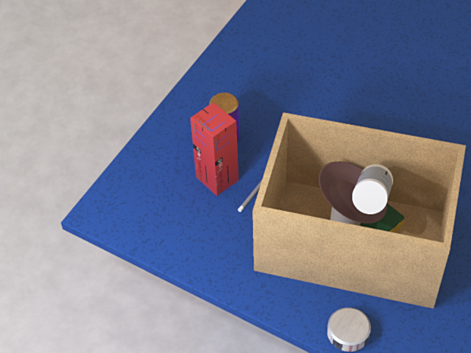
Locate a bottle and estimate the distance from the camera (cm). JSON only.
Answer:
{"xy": [372, 189], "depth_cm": 185.8}

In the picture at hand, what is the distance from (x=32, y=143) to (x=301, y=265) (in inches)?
54.12

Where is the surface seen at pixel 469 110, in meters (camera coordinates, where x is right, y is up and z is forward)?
(0.560, 0.158, 2.273)

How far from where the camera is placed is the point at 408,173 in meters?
2.023

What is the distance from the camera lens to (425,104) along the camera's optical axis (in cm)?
229.0

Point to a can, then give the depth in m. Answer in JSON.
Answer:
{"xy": [349, 329], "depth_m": 1.885}

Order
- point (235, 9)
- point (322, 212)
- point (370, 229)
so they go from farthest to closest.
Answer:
point (235, 9), point (322, 212), point (370, 229)

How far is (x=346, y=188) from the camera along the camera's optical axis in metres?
1.998

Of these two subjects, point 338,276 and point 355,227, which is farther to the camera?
point 338,276

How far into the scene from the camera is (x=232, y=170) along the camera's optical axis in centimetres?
211.2

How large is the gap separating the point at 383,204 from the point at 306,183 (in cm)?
31.2

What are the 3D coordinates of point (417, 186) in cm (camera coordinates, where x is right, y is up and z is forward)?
(39.3, -2.1, 204.7)

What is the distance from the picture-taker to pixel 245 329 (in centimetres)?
261.6

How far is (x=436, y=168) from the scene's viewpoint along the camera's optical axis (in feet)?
6.513

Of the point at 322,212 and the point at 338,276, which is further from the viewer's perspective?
the point at 322,212

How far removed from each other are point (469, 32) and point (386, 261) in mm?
843

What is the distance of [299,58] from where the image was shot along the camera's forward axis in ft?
7.855

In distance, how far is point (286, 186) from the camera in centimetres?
214.6

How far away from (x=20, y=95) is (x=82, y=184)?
17.67 inches
